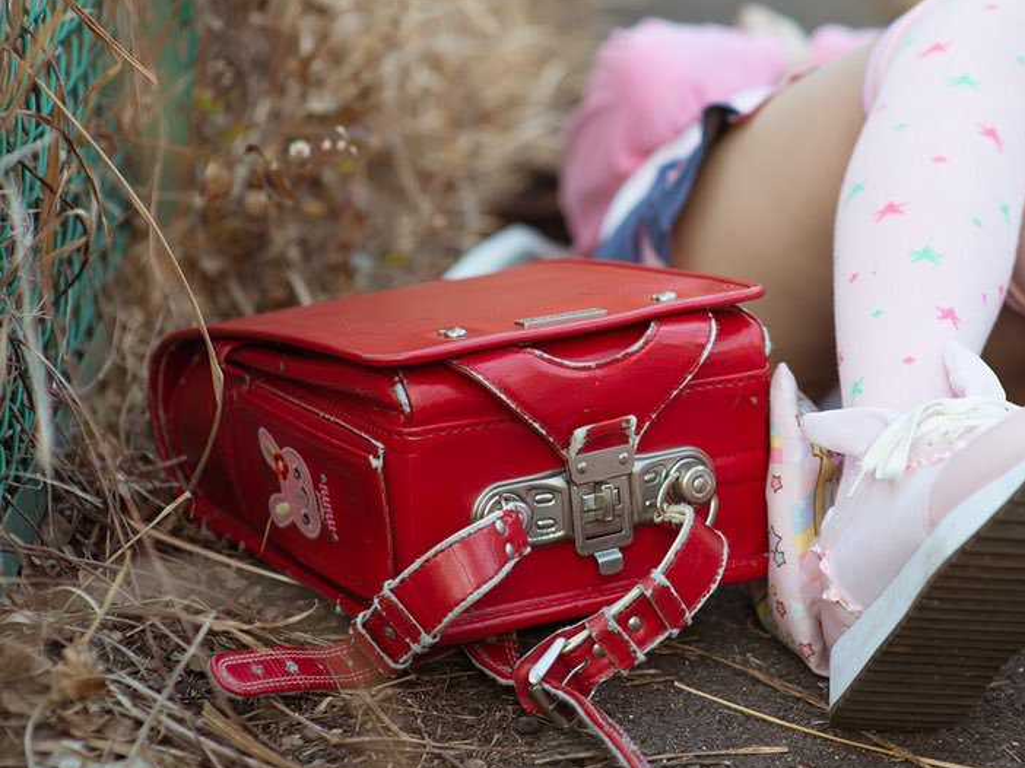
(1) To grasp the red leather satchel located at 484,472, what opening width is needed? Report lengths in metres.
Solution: 0.079 metres.
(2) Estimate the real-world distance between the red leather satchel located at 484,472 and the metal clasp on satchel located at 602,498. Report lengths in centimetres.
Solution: 2.7 centimetres.
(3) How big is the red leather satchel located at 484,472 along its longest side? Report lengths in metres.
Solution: 0.119 metres.
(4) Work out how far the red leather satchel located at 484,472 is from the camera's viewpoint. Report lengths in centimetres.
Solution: 44.1 centimetres.
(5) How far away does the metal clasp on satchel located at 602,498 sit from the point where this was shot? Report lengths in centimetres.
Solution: 45.4 centimetres.
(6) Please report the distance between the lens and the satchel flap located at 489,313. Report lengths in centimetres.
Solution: 45.6 centimetres.
